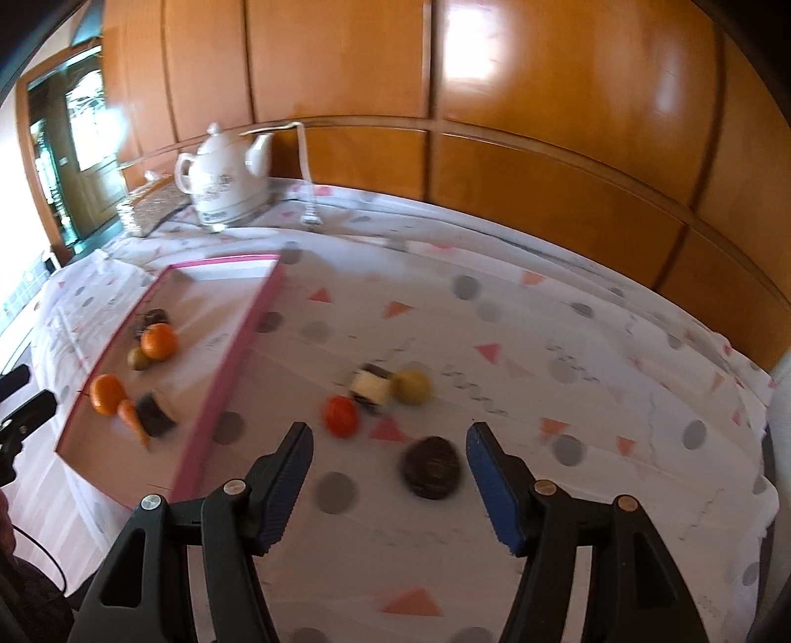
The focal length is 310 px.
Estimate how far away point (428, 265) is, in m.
0.336
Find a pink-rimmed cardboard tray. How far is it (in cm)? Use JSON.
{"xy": [215, 302], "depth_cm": 31.4}
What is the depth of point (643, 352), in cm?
25.6
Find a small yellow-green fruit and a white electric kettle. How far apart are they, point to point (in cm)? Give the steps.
Small yellow-green fruit: at (413, 387), depth ≈ 22.8 cm
White electric kettle: at (226, 181), depth ≈ 39.6 cm
Offset across the image ≈ 41.5 cm
Depth offset = 39.6 − 22.8 = 16.8 cm
Straight-line distance = √(offset across the image² + depth offset²) = √(41.5² + 16.8²) = 44.8 cm
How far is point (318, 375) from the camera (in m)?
0.257
